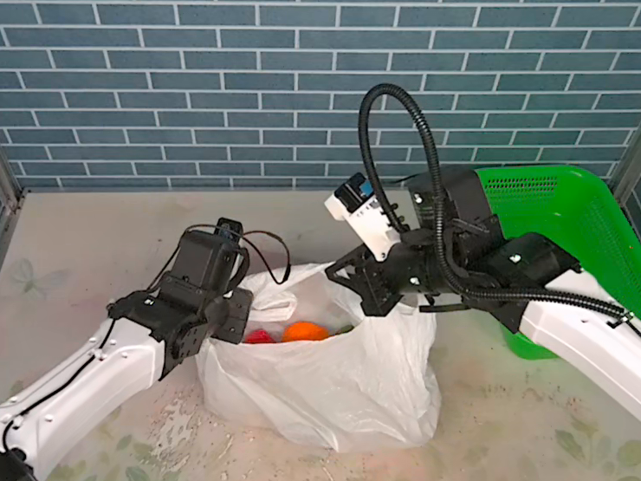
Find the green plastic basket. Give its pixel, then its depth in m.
(625, 270), 1.043 m
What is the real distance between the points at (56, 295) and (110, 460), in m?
0.32
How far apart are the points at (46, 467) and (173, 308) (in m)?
0.20
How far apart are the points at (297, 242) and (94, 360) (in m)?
0.66
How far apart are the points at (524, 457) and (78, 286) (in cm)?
75.4
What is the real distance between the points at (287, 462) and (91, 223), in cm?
59.0
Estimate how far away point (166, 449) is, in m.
0.91
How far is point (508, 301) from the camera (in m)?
0.56
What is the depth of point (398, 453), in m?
0.91
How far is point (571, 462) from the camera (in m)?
0.90
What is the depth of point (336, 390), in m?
0.84
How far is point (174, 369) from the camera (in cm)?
63.8
